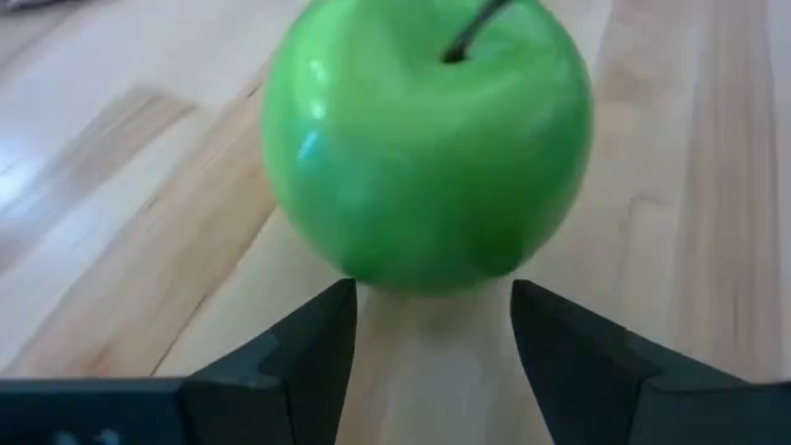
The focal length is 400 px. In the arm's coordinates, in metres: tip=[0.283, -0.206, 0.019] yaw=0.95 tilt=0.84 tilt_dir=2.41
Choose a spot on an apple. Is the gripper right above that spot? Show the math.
Apple: pixel (427, 113)
Spot straight below the gripper: (436, 297)
Error right in the image ≈ -0.010 m
Error up in the image ≈ 0.021 m
Image right, in the arm's axes = (cos(yaw), sin(yaw)) = (cos(0.95), sin(0.95)) = (0.582, 0.813)
Image up, in the arm's axes = (-sin(yaw), cos(yaw)) = (-0.813, 0.582)
Move = error right · image right + error up · image up = -0.010 · (0.582, 0.813) + 0.021 · (-0.813, 0.582) = (-0.023, 0.004) m
Goal = tip + move = (0.283, -0.206) + (-0.023, 0.004) = (0.260, -0.202) m
Length of the move = √((-0.023)² + 0.004²) = 0.023 m
Lined up (within 0.02 m)? 0.023 ≥ 0.02, so no
